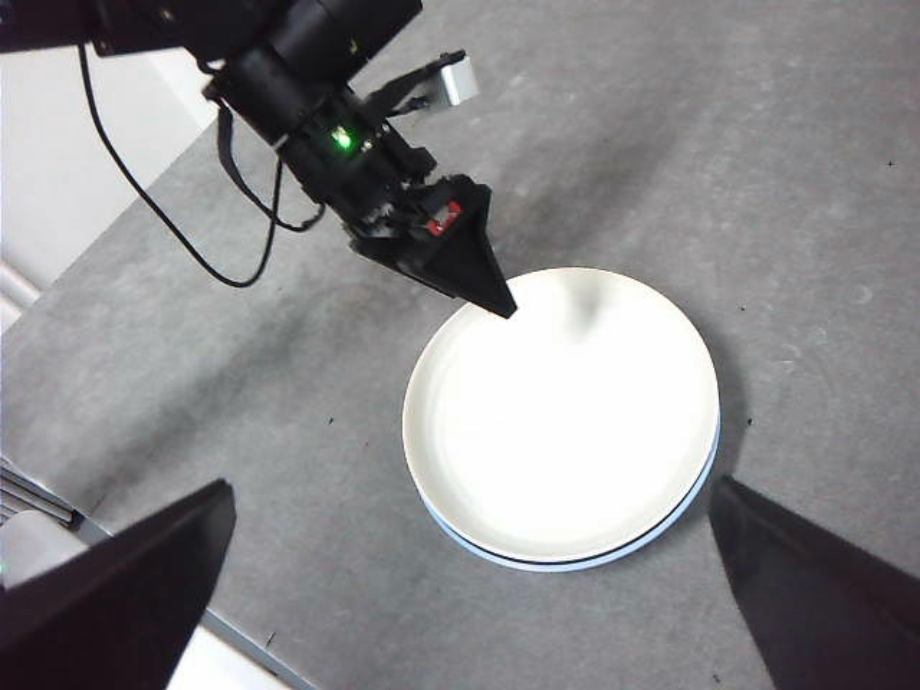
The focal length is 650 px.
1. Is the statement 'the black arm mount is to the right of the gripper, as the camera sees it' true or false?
false
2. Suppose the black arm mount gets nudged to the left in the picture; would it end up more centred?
no
